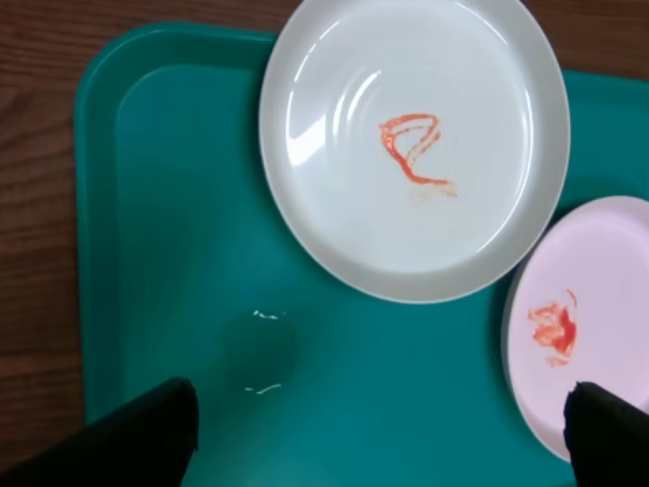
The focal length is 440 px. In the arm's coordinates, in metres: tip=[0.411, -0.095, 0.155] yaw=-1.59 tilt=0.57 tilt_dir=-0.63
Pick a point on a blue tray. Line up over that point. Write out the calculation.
Blue tray: pixel (163, 204)
Where the gripper would land: (280, 307)
Offset right in the image ≈ -0.059 m
Offset up in the image ≈ 0.054 m
Image right, in the arm's axes = (cos(yaw), sin(yaw)) = (cos(-1.59), sin(-1.59)) = (-0.019, -1.000)
Image up, in the arm's axes = (-sin(yaw), cos(yaw)) = (1.000, -0.019)
Move = offset right × image right + offset up × image up = -0.059 × (-0.019, -1.000) + 0.054 × (1.000, -0.019) = (0.055, 0.058) m
New position = tip + move = (0.411, -0.095) + (0.055, 0.058) = (0.466, -0.037) m
Distance to move = √(0.055² + 0.058²) = 0.080 m
Lined up before the move (within 0.02 m)? 0.080 ≥ 0.02, so no
